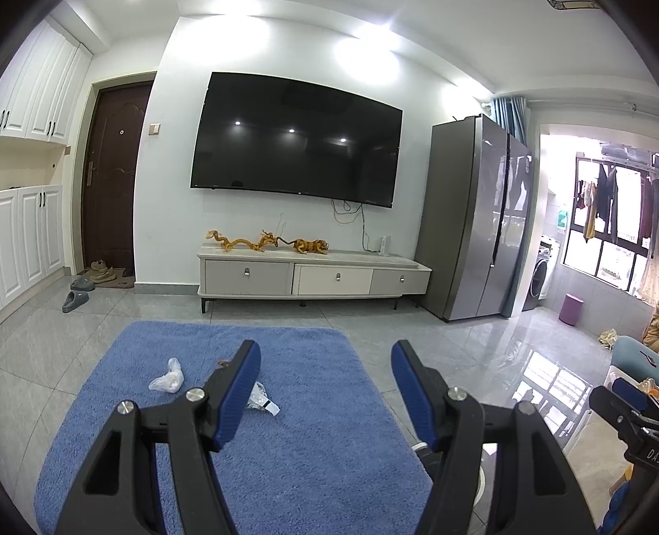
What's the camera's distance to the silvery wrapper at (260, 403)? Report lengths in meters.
Maybe 0.361 m.
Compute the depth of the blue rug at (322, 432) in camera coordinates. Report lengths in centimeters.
The blue rug at (322, 432) sits about 34.7 cm away.
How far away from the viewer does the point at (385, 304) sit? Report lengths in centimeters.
It's about 219.4 cm away.
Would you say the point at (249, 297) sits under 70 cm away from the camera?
no
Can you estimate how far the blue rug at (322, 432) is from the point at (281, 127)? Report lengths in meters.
Close to 1.814 m.
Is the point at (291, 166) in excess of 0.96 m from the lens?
yes
